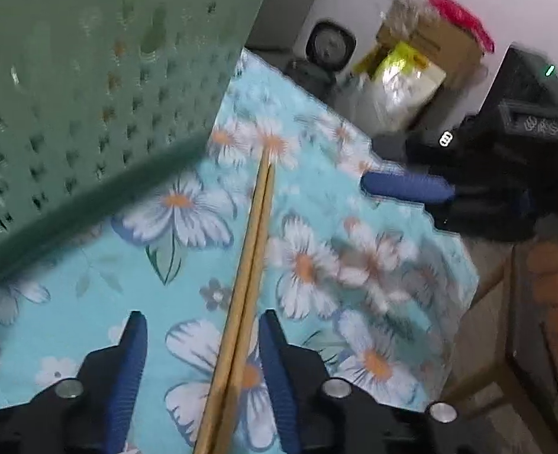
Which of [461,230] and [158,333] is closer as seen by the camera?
[158,333]

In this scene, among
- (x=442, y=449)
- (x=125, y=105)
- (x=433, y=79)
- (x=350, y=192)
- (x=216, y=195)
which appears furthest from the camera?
(x=433, y=79)

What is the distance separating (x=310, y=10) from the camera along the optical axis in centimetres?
212.3

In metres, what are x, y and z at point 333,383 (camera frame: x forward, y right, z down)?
(0.081, 0.014, 0.037)

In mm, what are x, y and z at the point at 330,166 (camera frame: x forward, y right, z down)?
(317, 46, -52)

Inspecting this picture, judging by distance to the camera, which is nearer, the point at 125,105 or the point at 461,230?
the point at 125,105

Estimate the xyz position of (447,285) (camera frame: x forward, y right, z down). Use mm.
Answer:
(293, 150, 49)

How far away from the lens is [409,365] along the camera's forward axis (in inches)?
8.11

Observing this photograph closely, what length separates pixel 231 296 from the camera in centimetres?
18.1

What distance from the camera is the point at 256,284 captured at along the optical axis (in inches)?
7.56

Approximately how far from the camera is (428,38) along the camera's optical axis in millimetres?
1481

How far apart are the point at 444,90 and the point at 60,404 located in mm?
2142

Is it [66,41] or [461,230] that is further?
[461,230]

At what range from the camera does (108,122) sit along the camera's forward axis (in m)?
0.145

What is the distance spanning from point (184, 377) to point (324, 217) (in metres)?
0.158

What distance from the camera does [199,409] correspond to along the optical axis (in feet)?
0.439

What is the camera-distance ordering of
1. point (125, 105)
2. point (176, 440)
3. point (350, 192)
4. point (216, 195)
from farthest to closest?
point (350, 192), point (216, 195), point (125, 105), point (176, 440)

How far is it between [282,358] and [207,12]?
15.4 centimetres

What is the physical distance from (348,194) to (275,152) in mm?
70

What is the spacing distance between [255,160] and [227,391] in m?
0.180

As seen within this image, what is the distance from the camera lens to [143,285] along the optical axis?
0.162 m

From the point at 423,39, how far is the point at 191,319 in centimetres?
179.9

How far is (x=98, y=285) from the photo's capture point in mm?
151
